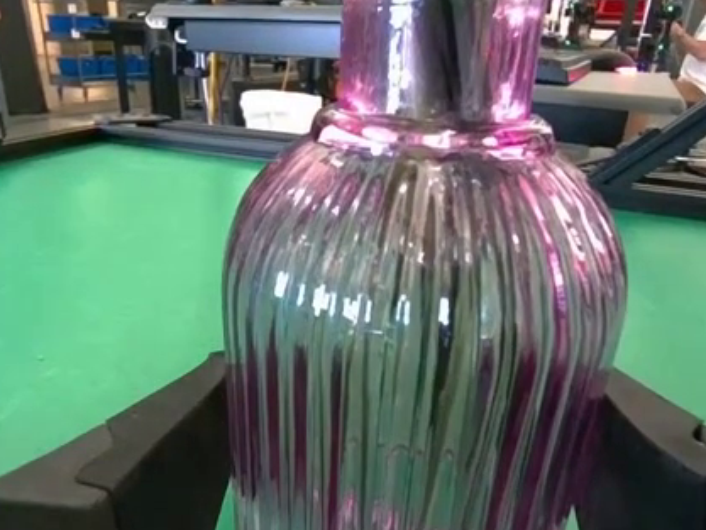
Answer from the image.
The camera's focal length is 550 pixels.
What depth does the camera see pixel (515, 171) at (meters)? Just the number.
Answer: 0.078
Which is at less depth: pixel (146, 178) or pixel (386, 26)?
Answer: pixel (386, 26)
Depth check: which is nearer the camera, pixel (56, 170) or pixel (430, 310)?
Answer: pixel (430, 310)
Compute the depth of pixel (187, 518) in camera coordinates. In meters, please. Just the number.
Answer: 0.075
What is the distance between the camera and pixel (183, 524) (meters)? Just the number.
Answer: 0.074
